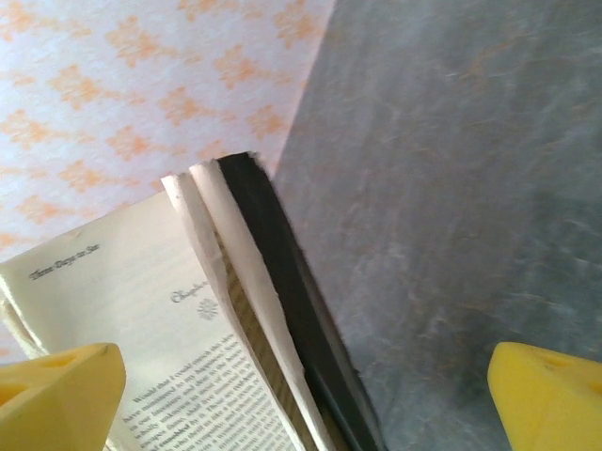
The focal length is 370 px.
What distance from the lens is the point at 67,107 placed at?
468mm

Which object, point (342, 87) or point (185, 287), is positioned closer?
point (185, 287)

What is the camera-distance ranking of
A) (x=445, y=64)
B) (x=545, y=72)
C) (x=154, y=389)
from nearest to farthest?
(x=154, y=389)
(x=545, y=72)
(x=445, y=64)

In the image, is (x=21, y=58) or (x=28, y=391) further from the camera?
(x=21, y=58)

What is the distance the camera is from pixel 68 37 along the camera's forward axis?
1.359 feet

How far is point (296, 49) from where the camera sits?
0.491 m

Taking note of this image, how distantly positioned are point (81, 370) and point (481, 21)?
0.950ft

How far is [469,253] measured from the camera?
0.244 m

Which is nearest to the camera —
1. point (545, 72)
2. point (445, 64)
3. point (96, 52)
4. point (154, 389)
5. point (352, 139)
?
point (154, 389)

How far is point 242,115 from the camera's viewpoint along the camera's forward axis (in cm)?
53.7

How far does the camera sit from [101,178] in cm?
55.2

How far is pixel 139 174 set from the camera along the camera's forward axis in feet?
1.848

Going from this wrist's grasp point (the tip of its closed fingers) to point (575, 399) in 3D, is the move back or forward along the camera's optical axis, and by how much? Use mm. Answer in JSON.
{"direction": "back", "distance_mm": 28}

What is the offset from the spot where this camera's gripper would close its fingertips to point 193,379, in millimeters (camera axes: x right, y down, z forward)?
(-48, 32, 63)

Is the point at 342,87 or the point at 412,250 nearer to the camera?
the point at 412,250

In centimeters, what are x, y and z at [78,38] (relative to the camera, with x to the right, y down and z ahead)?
(-26.0, -21.2, 41.8)

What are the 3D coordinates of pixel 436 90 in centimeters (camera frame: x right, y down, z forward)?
(10.1, -10.1, 28.0)

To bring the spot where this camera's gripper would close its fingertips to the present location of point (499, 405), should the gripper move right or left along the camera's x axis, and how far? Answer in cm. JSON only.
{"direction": "right", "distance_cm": 4.8}

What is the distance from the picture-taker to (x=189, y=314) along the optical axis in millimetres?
155

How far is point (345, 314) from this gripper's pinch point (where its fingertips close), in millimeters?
296

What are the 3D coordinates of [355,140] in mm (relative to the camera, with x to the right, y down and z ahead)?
(52, -86, 384)

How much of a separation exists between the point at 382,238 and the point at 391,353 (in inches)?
3.92

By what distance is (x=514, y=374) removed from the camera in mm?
84

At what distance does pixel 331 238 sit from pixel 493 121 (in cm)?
22.1

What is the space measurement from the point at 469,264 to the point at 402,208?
8.2 centimetres

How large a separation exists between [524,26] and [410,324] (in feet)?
0.712
